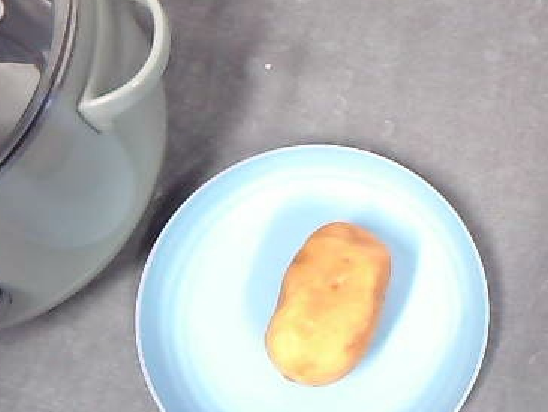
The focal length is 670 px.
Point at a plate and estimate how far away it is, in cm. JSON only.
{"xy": [213, 379], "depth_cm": 39.3}
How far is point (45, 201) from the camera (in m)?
0.321
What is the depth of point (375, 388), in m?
0.391
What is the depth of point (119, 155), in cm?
35.1
